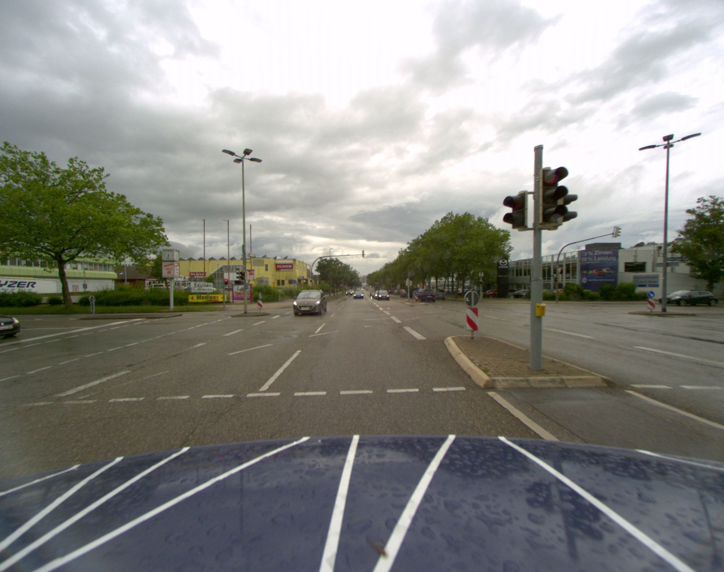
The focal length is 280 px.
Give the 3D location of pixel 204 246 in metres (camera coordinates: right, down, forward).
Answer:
(-16.52, -4.10, 29.56)

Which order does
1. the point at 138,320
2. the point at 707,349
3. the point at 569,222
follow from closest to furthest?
1. the point at 569,222
2. the point at 707,349
3. the point at 138,320

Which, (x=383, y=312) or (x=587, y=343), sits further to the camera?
(x=383, y=312)

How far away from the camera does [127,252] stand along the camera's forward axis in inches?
888

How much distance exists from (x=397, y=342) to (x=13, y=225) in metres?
25.9

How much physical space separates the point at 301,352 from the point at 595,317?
1591 centimetres

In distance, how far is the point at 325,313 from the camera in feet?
65.3

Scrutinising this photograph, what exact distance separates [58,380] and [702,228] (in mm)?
49097

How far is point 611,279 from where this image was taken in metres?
36.1

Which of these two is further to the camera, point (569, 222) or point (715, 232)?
point (715, 232)

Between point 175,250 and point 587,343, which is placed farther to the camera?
point 175,250

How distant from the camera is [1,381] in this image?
631 cm

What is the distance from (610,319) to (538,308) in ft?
46.0

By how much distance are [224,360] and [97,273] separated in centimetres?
7555

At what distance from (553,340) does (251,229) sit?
102ft

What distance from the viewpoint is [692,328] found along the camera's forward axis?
1140cm

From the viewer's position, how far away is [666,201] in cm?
1739

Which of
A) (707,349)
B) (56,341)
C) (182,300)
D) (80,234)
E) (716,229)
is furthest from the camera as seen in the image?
(716,229)

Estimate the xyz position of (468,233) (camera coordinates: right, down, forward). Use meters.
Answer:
(15.65, -7.61, 42.29)

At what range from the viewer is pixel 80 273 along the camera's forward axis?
5657 centimetres

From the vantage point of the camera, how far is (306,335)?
10.7 meters

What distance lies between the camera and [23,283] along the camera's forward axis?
43.1m

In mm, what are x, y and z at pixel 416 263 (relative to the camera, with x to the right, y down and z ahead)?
(9336, -3839, 48929)
